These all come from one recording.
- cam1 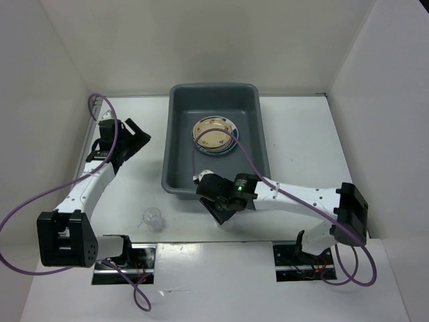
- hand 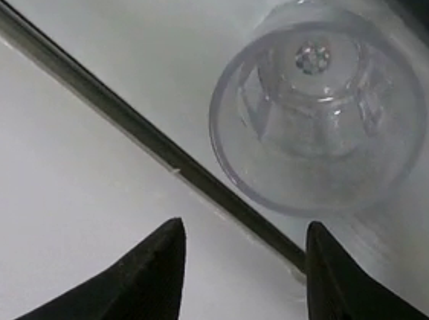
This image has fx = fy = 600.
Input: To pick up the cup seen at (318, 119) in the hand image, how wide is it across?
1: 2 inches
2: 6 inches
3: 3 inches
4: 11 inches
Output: 3
